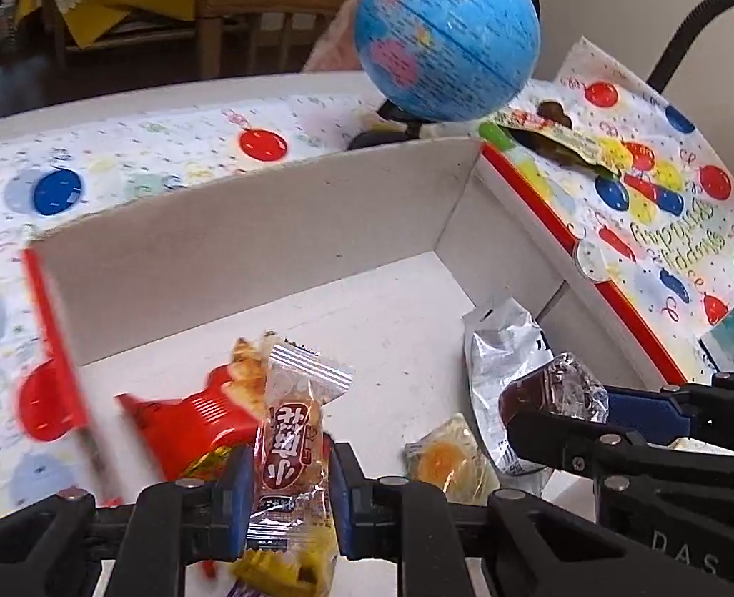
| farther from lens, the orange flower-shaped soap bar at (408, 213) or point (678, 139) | no orange flower-shaped soap bar in view |
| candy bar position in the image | (293, 447) |
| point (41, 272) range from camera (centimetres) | 20.1 |
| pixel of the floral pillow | not in this picture |
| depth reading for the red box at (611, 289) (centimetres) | 28.9 |
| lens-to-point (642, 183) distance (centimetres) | 56.0 |
